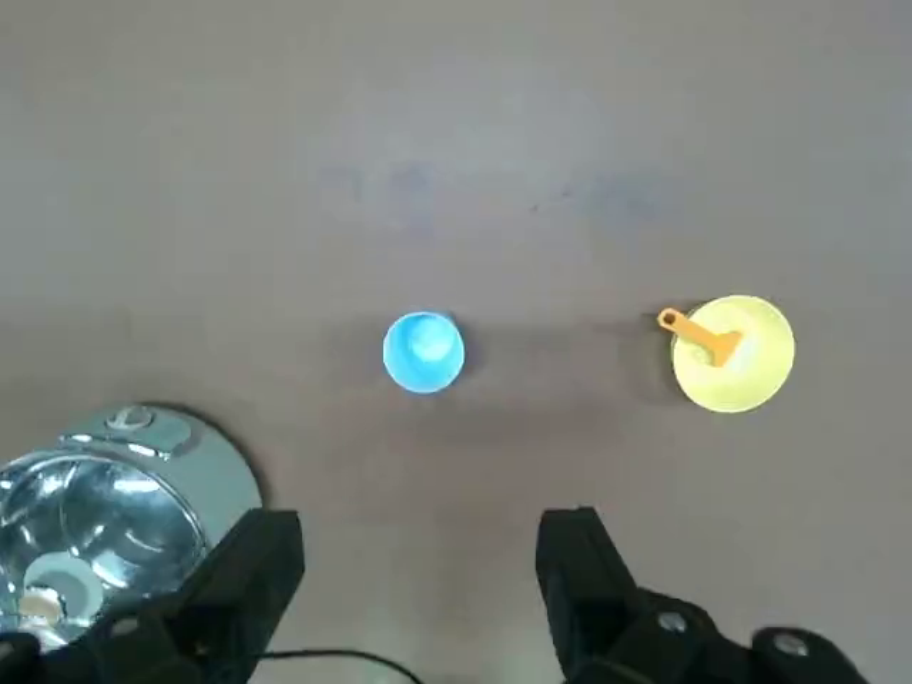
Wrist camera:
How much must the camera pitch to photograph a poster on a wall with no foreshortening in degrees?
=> Approx. 79°.
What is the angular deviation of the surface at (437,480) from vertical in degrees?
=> Approx. 90°.
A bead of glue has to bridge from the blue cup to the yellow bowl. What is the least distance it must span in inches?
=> Approx. 8.2 inches.
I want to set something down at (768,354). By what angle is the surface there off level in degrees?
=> Approx. 64°.
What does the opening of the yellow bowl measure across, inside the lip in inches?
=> Approx. 4.3 inches.
